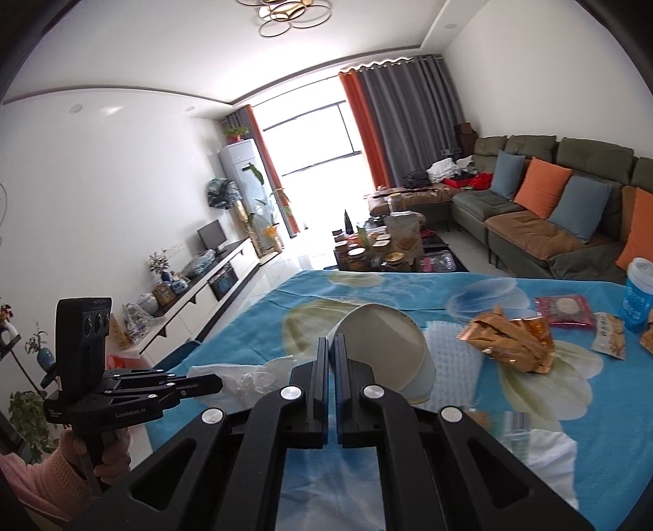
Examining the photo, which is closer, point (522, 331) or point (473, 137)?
point (522, 331)

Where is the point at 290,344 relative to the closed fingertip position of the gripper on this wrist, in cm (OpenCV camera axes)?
(-5.6, 4.9, 21.4)

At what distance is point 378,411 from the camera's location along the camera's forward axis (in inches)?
2.79

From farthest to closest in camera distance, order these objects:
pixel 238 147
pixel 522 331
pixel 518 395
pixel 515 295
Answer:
pixel 238 147 → pixel 515 295 → pixel 522 331 → pixel 518 395

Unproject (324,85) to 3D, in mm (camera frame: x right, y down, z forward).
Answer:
(-71, -2965, 2912)

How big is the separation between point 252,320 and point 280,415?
0.382 metres

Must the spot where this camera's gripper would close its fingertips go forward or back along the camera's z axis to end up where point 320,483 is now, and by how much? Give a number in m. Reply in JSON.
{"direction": "forward", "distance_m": 0.028}

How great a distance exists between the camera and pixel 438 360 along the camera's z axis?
214 mm

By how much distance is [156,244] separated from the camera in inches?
76.39

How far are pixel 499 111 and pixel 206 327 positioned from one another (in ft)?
11.963

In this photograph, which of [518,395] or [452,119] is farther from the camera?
[452,119]

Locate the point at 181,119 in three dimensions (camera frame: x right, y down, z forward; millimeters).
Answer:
(-1903, -2094, 2290)

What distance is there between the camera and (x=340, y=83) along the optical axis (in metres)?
2.772

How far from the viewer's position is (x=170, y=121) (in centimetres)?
212.2

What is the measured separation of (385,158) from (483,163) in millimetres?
1467

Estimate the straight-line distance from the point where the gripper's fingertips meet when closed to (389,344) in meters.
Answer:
0.032

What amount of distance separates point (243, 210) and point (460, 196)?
8.539ft

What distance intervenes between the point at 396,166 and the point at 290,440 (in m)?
3.686

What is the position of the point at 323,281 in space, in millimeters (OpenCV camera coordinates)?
(-11, -3, 481)

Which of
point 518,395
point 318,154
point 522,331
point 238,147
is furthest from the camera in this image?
point 318,154

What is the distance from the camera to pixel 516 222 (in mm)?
1133

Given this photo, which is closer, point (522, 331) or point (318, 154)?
point (522, 331)

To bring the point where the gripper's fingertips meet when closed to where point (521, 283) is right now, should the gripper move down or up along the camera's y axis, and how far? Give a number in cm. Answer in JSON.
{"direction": "up", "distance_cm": 3.6}

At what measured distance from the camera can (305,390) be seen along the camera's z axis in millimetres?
82

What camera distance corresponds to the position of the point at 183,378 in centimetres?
18.7

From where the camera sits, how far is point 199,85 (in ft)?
6.033

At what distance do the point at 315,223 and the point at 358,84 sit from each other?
2.352m
